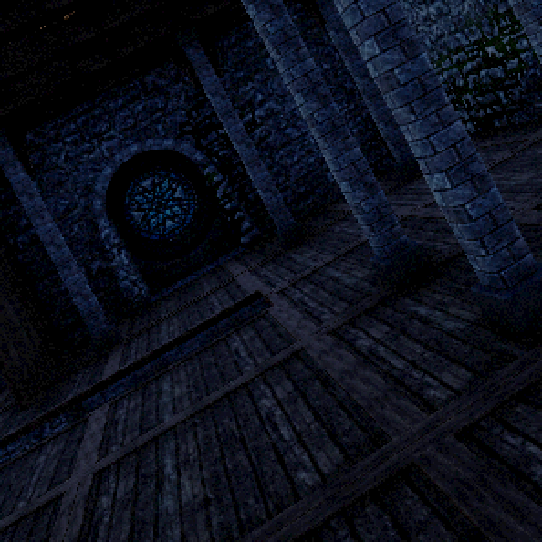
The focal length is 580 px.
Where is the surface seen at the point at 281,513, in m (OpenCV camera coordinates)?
(0.06, 1.62, 4.42)

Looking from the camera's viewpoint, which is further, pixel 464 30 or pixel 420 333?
pixel 464 30

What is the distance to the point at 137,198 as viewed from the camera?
16.3 metres

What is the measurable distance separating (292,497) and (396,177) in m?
11.1

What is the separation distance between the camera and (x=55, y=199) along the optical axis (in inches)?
584

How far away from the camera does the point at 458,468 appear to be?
391 centimetres

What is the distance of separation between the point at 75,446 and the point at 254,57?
11051 millimetres

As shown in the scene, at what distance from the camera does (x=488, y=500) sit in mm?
3557

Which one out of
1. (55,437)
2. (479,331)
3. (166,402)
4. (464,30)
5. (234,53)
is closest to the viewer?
(479,331)

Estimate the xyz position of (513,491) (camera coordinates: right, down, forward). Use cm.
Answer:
(131, 115, 352)

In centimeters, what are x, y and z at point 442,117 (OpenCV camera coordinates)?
(138, -125, 461)

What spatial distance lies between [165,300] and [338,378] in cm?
979

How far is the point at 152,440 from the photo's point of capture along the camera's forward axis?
272 inches

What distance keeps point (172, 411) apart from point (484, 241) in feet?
14.4

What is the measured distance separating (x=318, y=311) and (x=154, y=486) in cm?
321

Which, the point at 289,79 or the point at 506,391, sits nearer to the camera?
the point at 506,391

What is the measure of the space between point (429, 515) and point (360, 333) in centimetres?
307

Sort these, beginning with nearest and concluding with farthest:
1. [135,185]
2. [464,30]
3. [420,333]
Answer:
[420,333] → [464,30] → [135,185]

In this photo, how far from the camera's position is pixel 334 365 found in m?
6.19

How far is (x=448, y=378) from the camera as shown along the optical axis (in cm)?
496

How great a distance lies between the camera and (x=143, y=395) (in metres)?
8.69

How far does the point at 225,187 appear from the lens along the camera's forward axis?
15362mm

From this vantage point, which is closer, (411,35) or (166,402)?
(411,35)
